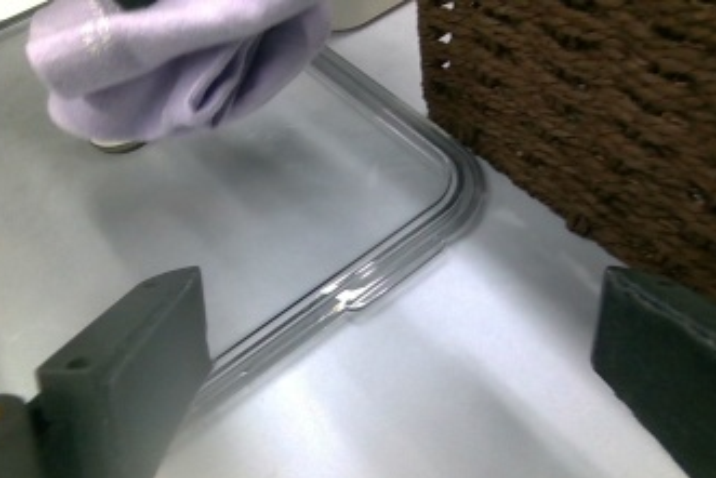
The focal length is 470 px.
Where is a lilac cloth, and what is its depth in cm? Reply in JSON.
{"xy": [156, 70], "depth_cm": 14.5}
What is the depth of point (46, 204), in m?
0.205
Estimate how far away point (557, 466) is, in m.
0.126
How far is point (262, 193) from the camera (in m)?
0.192
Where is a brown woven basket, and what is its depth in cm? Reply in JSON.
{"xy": [637, 102], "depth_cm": 12.1}
